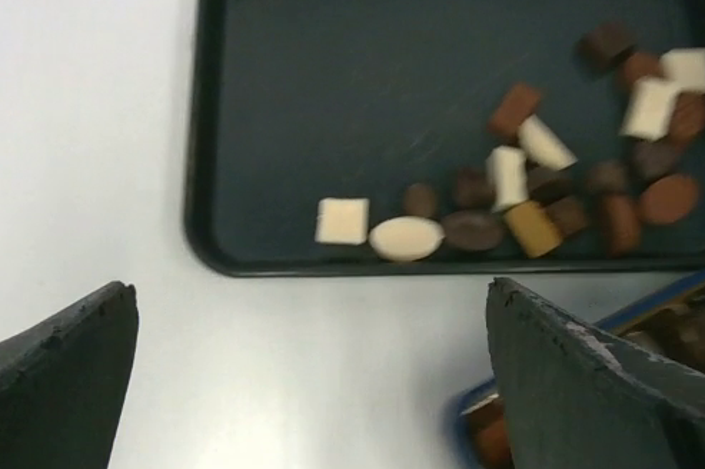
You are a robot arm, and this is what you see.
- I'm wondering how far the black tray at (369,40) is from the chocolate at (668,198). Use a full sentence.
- The estimated distance from the black tray at (369,40) to the chocolate at (668,198) is 21.4 centimeters.
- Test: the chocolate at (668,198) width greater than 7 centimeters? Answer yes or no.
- no
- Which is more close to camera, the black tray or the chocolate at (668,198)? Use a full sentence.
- Comparing the black tray with the chocolate at (668,198), the nearer to the camera is the chocolate.
